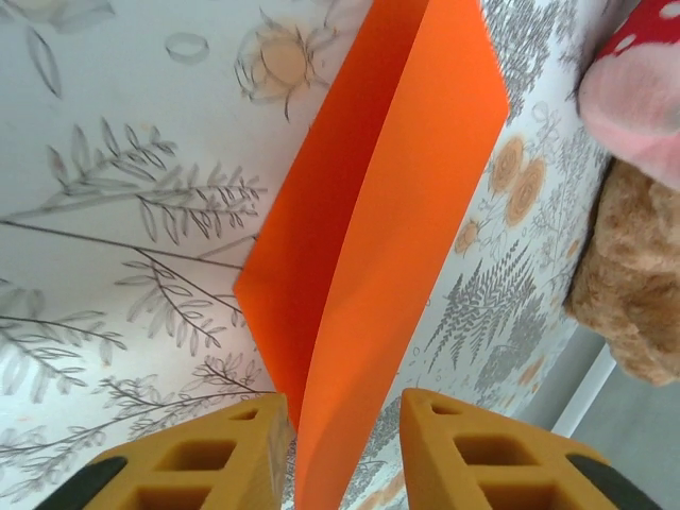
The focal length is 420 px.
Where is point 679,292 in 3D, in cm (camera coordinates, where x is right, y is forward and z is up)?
(27.6, 33.3, -3.0)

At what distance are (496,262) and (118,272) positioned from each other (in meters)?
0.218

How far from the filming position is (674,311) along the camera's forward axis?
331mm

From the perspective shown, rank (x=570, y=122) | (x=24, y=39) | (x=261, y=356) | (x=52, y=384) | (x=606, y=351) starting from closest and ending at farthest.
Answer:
(x=24, y=39)
(x=52, y=384)
(x=261, y=356)
(x=570, y=122)
(x=606, y=351)

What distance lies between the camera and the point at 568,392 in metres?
0.652

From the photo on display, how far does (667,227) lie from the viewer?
27.8 cm

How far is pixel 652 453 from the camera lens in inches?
23.09

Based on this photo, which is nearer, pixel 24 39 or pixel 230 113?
pixel 24 39

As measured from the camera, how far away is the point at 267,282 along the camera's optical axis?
0.119 metres

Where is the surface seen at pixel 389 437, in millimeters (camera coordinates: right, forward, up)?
(34, 262, -114)

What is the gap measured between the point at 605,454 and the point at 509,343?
0.414 m

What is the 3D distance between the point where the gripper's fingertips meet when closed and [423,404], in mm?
20

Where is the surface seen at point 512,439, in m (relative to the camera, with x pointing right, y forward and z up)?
(0.029, 0.069, -0.031)

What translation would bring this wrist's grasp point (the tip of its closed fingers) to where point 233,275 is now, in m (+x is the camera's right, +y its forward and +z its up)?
(-0.030, 0.022, 0.029)

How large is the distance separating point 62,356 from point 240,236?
49 mm

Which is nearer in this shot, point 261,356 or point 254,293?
point 254,293

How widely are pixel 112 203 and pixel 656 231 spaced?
344mm

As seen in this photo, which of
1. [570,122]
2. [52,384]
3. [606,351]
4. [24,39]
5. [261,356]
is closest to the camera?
[24,39]

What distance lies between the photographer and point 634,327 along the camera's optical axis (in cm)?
36.9

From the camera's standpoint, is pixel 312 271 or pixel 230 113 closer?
pixel 230 113

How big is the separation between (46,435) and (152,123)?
77 millimetres

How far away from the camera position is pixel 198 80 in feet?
0.280

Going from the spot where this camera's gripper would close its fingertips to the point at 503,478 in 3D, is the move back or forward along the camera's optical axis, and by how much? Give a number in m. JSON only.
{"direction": "back", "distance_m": 0.035}

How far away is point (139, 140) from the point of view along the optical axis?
0.083 m

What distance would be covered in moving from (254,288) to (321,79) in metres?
0.059

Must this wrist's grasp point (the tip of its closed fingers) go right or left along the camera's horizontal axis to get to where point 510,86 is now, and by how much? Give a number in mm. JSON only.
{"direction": "right", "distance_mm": 70}

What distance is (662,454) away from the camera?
58.1cm
